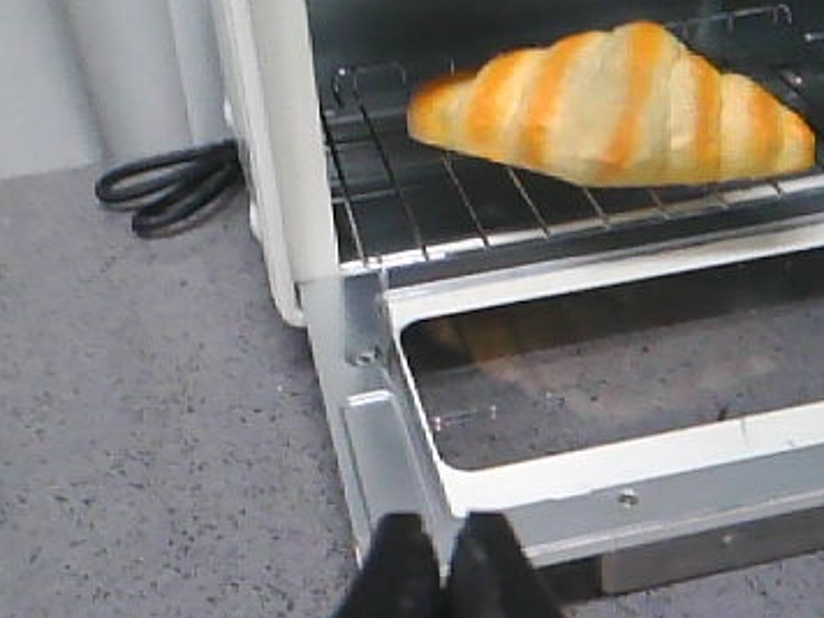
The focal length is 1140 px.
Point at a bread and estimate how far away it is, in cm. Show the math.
Location: (621, 107)
Edges: (408, 110), (776, 99)
Size in the image = sqrt((776 - 408)^2 + (110 - 99)^2) = 368 px
Actual size ≈ 13.9 cm
Depth = focal length * actual size / size in the image = 1140 * 13.9 / 368 = 43.1 cm
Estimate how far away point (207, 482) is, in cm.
43.3
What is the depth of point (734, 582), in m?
0.37
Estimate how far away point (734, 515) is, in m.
0.35
